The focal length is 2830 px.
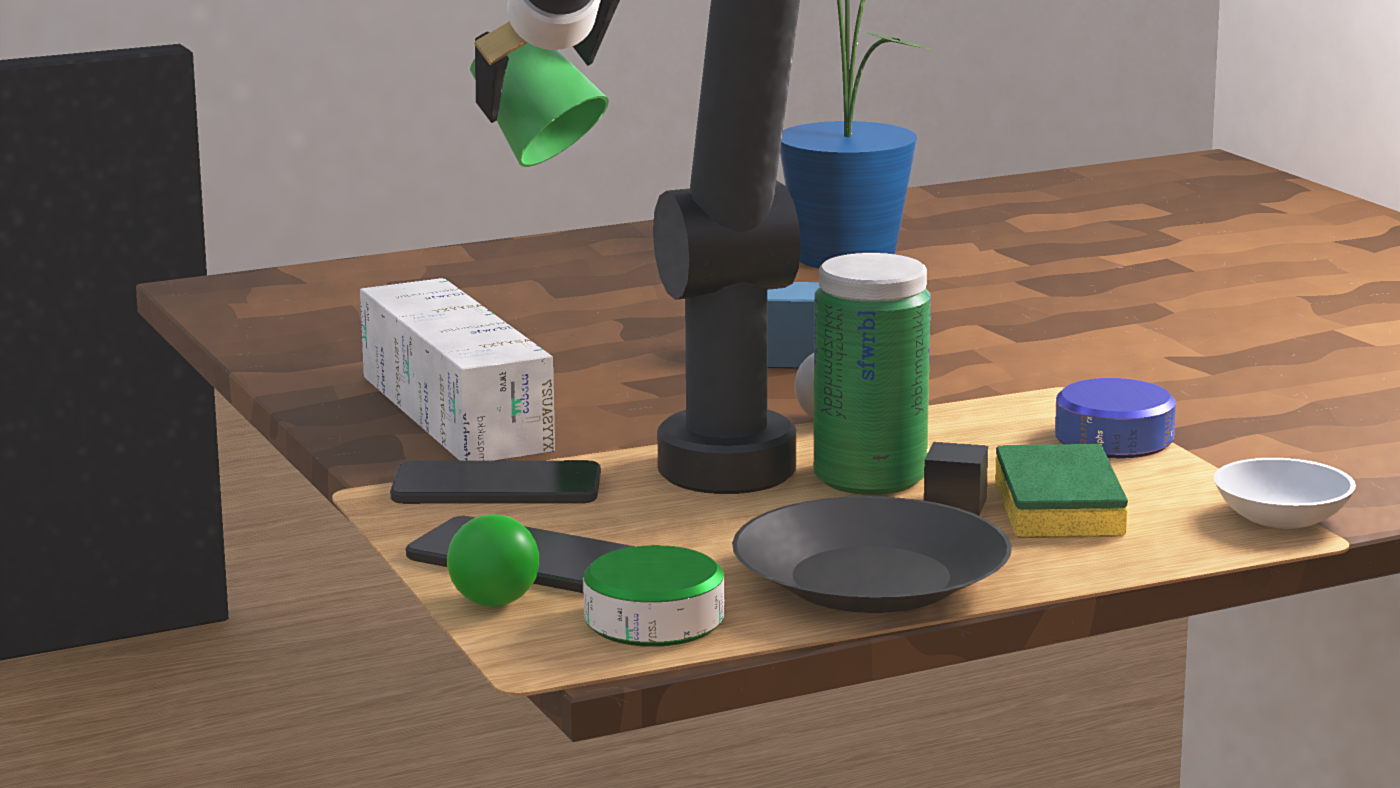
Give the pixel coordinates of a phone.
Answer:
(496, 482)

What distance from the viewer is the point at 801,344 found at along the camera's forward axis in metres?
2.204

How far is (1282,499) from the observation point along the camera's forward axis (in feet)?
6.254

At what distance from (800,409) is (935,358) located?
16.7 cm

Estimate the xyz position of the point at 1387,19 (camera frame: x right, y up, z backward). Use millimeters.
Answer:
(641, 349, -2639)

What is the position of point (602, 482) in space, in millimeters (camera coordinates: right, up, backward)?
(-68, -61, -1959)

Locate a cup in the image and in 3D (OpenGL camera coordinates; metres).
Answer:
(545, 104), at (-0.125, 0.234, -2.284)

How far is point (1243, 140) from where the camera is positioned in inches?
113.03

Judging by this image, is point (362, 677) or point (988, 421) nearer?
point (988, 421)

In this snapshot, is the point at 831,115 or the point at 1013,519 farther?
the point at 831,115

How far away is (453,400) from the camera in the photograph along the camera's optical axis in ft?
6.573

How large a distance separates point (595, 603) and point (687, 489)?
0.869 feet

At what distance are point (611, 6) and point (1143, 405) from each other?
1.799 feet

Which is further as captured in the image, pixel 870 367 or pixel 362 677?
pixel 362 677

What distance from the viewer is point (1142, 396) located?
2.020 m

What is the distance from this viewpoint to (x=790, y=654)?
5.510 feet

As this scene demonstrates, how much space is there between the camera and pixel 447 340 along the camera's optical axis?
2.042 meters

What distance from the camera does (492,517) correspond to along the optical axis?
1734 millimetres

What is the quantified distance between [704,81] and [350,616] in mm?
2039
